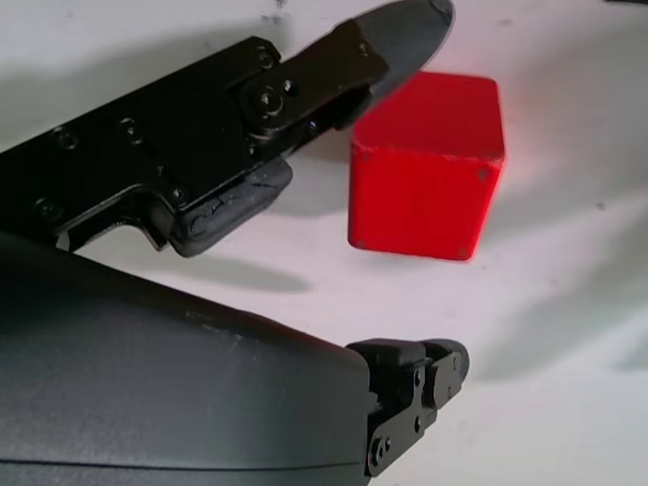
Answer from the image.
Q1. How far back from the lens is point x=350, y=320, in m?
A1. about 0.295 m

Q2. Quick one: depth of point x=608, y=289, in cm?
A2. about 23.1 cm

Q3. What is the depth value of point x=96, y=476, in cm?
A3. about 5.4 cm

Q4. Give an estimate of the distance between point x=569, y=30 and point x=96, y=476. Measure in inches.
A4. about 6.7 in

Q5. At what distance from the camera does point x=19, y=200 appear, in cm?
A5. about 7.1 cm

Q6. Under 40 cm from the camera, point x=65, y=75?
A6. yes

